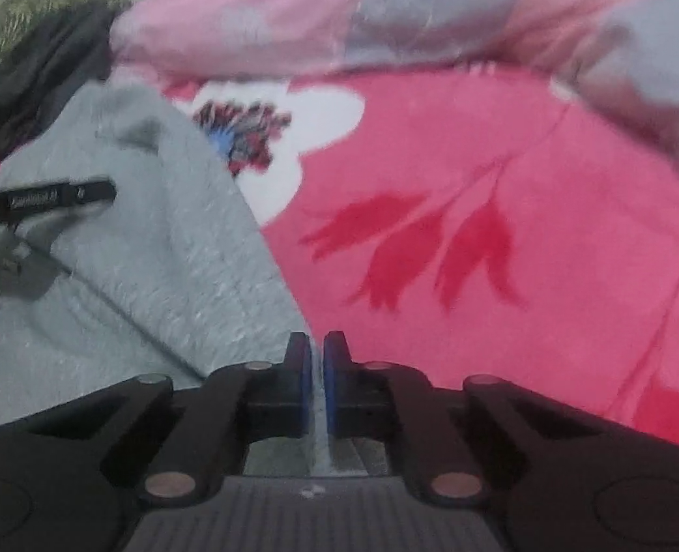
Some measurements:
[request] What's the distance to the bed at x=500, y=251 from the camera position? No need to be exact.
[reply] 0.26 meters
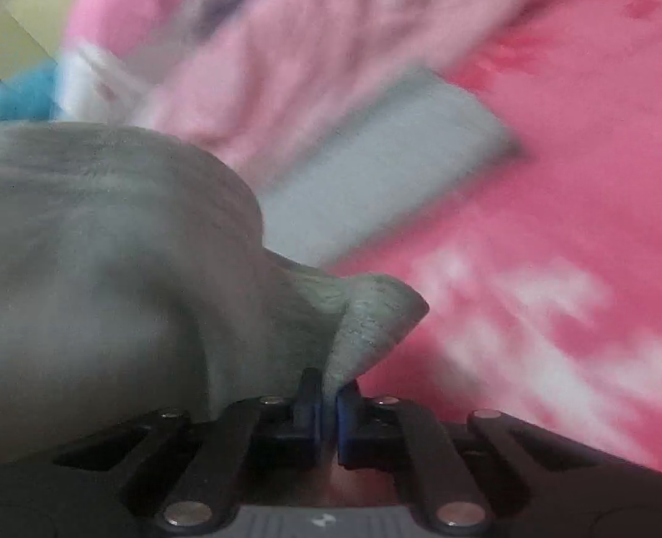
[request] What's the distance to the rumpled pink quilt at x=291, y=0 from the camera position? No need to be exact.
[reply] 0.48 meters
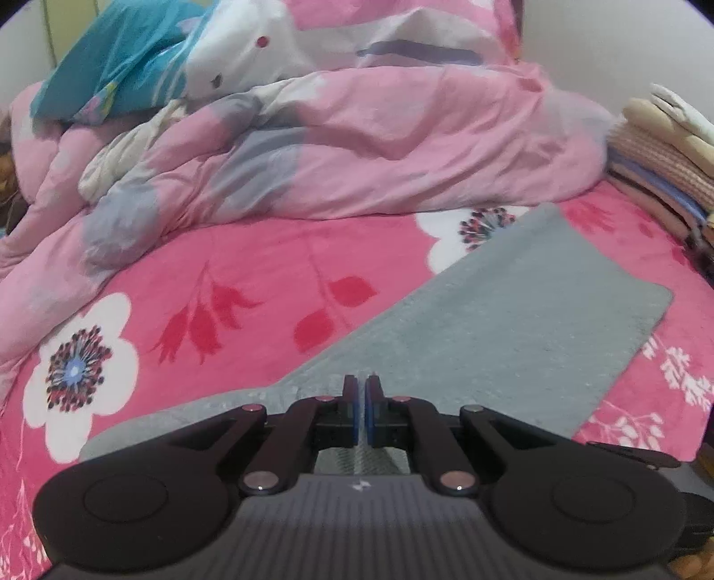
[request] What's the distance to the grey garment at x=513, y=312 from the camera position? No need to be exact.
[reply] 0.33 meters
